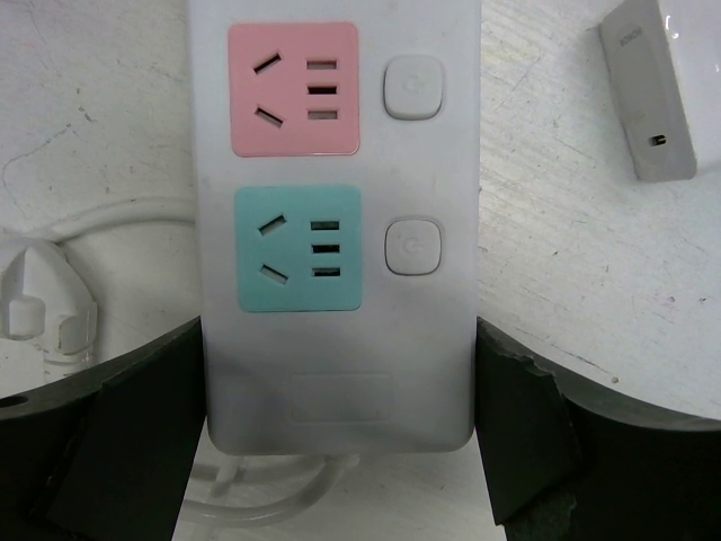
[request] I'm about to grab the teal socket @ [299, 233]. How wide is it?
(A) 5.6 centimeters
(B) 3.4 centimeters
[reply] B
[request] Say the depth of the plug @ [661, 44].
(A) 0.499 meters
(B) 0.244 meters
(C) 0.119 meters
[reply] C
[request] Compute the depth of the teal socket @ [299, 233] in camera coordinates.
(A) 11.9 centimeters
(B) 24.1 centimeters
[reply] A
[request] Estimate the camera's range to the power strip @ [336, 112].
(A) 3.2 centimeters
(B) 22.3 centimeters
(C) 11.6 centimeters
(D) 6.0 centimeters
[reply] C
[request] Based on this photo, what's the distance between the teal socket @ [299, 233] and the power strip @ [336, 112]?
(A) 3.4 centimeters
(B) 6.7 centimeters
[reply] A
